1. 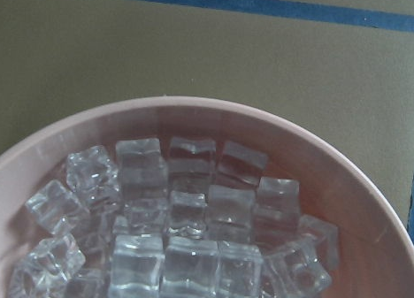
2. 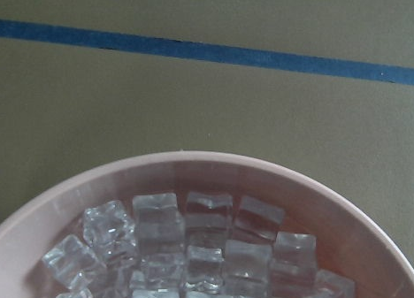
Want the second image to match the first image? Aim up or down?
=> down
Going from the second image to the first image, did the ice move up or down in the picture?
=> up
